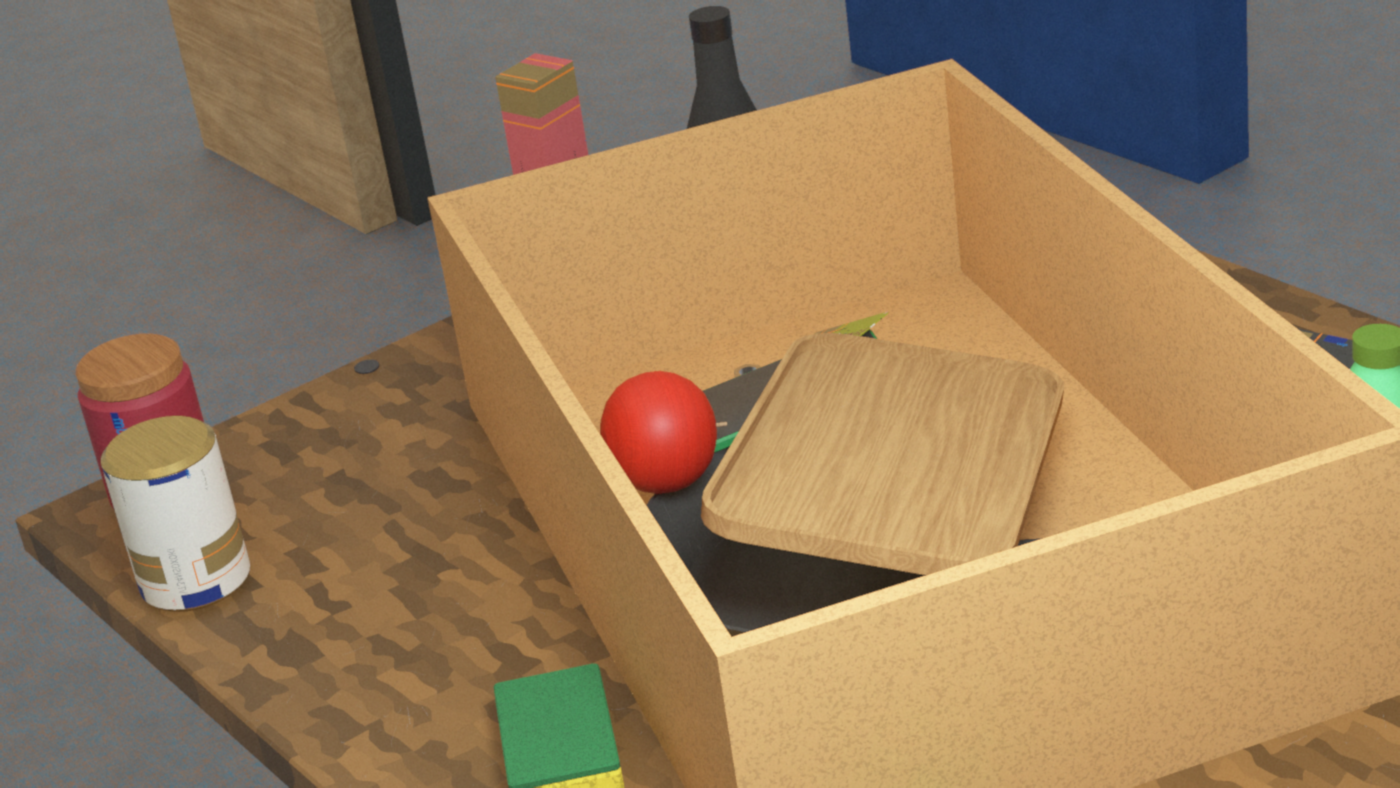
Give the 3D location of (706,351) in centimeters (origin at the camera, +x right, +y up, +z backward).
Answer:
(0.5, 3.1, -178.5)

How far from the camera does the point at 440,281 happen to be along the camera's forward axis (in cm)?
369.3

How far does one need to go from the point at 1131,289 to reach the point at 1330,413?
0.771 ft

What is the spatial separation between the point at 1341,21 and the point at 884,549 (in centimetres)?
303.0

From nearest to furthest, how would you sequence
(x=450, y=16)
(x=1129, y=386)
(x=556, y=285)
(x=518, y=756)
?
(x=518, y=756)
(x=1129, y=386)
(x=556, y=285)
(x=450, y=16)

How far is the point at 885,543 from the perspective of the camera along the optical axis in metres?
1.35

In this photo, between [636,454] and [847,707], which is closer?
[847,707]

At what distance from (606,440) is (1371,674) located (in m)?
0.48

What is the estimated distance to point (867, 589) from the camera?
1.49 metres

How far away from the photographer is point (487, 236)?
5.565ft

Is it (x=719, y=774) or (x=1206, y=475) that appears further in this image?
(x=1206, y=475)

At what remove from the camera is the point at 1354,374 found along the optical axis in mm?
1327

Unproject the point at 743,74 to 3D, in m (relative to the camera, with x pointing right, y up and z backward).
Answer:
(0.076, 0.560, -4.232)

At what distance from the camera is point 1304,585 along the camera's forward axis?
129.0 cm

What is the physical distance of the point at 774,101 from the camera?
411.5cm

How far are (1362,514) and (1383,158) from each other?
249.1 cm

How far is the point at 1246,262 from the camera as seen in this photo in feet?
11.22
